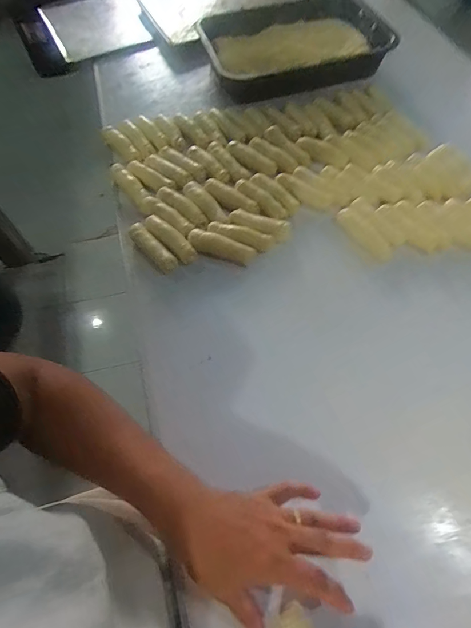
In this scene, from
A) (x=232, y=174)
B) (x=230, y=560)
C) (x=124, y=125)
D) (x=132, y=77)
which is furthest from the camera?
(x=132, y=77)

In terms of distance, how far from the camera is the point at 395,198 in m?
0.602

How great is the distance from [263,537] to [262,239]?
390 millimetres

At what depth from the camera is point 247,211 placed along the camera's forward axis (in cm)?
60.8

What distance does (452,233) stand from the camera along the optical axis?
0.571 meters

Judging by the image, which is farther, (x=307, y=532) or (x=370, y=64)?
(x=370, y=64)

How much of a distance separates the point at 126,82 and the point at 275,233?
585 mm

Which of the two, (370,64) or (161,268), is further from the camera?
(370,64)

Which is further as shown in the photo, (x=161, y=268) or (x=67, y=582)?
(x=161, y=268)

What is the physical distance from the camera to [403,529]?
2.116 ft

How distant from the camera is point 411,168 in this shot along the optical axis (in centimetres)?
64.6

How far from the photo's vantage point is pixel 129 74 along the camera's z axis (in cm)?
86.4

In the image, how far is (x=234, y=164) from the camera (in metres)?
0.648

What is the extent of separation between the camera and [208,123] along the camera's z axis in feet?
2.351

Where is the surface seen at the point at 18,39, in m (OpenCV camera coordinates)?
(-0.907, -1.146, 1.598)

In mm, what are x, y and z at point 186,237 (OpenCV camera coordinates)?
(-73, -114, 570)

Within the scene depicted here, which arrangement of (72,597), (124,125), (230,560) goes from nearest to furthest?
1. (72,597)
2. (230,560)
3. (124,125)

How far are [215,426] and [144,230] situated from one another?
0.349 m

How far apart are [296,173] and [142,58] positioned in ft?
1.694

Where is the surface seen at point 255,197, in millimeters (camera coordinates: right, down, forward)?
(32, -188, 614)

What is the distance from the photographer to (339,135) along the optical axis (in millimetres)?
682

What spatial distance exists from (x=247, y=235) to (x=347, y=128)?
0.306 metres

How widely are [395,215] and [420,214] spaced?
37 mm
